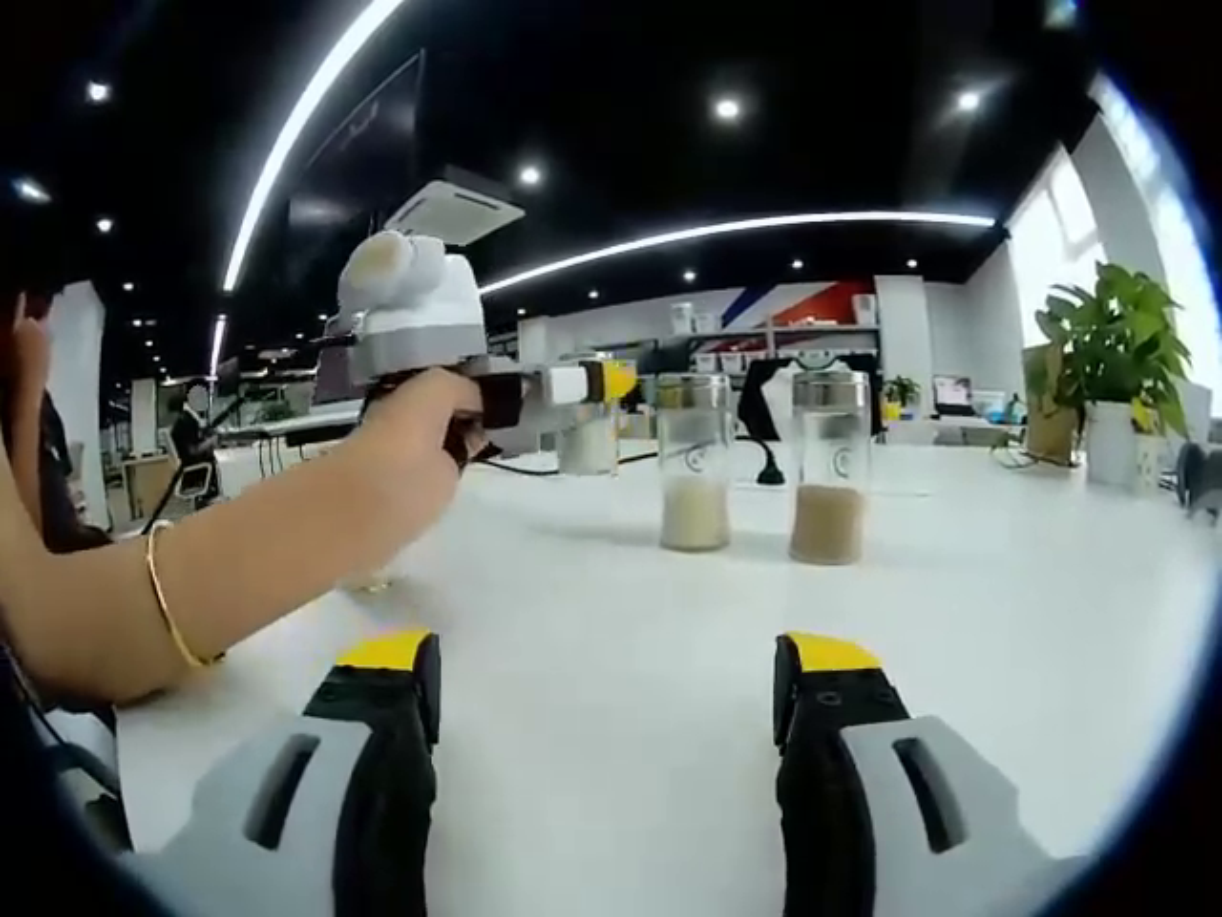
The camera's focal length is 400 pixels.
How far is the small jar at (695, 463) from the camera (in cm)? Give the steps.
Actual size ≈ 4.8 cm
Edge pixels: (659, 463), (728, 463)
Size in pixels = 728 - 659 = 69 px
Depth = focal length * actual size / size in pixels = 400 * 4.8 / 69 = 27.8 cm
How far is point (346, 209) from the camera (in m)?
2.455
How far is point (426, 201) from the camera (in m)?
2.377
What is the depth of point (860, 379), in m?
0.209
